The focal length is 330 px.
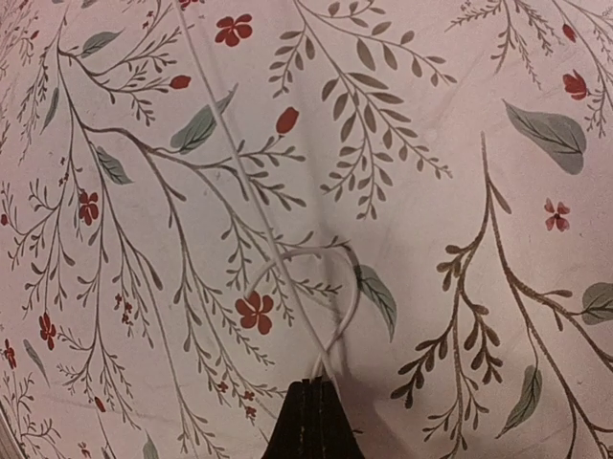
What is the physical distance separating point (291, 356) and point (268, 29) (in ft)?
0.38

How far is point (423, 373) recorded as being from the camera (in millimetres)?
90

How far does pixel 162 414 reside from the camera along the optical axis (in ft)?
0.36

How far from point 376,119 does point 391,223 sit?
33 millimetres

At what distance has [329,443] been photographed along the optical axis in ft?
0.20

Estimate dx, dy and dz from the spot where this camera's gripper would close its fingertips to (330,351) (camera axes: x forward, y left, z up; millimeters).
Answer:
(3, -6, 14)

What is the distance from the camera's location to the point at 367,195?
96 mm

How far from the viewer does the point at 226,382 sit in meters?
0.10

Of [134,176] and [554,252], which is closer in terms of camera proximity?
[554,252]

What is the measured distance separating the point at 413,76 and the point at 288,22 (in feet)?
0.16

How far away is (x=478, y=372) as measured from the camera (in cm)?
8.6

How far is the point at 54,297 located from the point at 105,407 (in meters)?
0.06

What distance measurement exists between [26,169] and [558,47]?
0.846ft

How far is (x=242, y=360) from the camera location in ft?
0.34

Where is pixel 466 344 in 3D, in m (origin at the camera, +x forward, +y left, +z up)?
(0.087, -0.049, -0.036)

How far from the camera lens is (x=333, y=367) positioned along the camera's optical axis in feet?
0.31

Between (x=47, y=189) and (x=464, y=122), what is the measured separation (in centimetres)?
18.4

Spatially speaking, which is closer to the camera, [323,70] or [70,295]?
[323,70]

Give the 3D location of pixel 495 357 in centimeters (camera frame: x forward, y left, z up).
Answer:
(8.5, -5.9, -4.1)

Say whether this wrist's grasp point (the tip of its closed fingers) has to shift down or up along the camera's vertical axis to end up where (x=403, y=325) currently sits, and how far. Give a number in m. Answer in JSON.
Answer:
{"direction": "up", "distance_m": 0.023}

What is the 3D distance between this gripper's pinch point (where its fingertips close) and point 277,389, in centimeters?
1.3

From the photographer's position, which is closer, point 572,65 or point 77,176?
point 572,65

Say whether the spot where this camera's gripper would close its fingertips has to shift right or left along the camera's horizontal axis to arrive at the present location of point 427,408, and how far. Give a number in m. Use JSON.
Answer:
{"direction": "right", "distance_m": 0.037}

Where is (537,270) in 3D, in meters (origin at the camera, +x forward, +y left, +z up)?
(0.084, -0.071, -0.013)

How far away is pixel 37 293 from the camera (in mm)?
128
